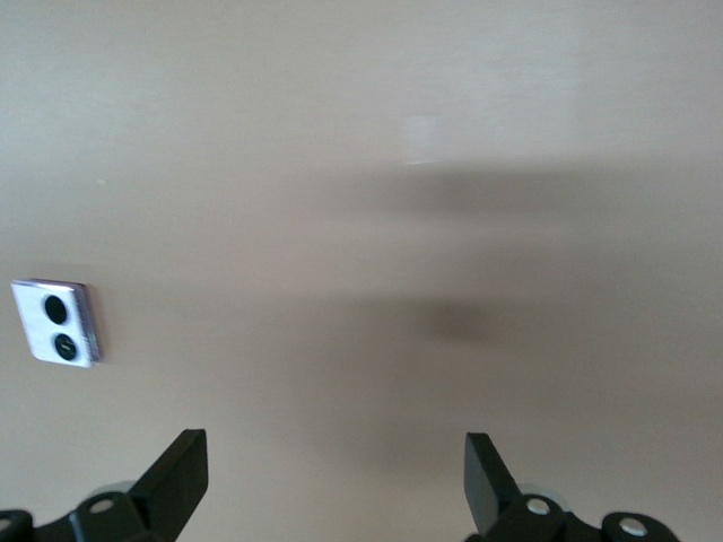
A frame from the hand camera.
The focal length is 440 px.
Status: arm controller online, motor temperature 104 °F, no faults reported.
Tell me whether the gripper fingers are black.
Yes, they're black.
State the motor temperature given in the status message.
The motor temperature is 104 °F.
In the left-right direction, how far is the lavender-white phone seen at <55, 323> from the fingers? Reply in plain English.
To line the gripper up with the lavender-white phone seen at <55, 323>, it needs to move 29.3 cm left.
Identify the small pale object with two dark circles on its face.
It looks like a small folded phone with two round camera lenses.
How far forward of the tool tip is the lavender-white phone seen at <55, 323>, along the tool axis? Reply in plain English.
The axial distance from the jaws to the lavender-white phone seen at <55, 323> is 26.1 cm.
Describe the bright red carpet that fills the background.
The background isn't a bright red carpet; it's a plain, smooth beige-grey surface with soft reflections.
